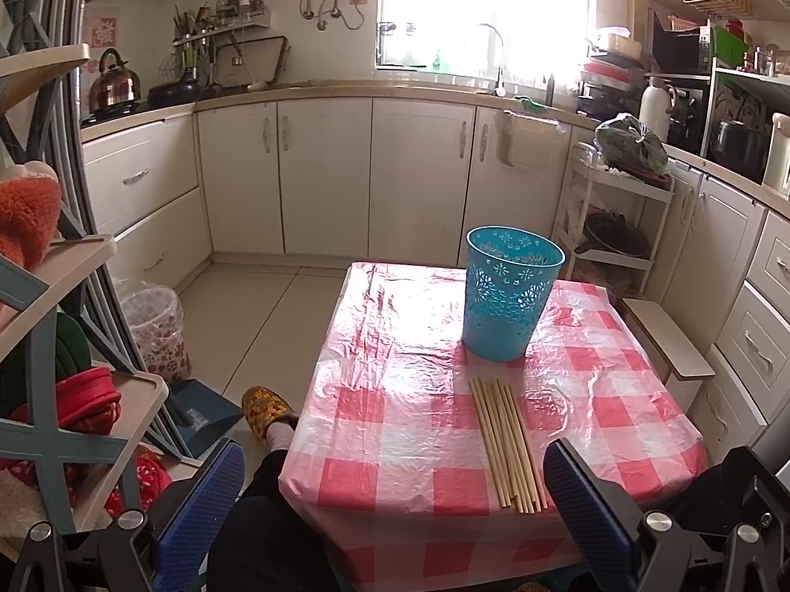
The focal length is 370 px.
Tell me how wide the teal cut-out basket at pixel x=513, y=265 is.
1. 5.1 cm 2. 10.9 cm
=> 2.
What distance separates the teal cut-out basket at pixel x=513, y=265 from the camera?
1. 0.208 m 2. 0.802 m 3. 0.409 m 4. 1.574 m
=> 3.
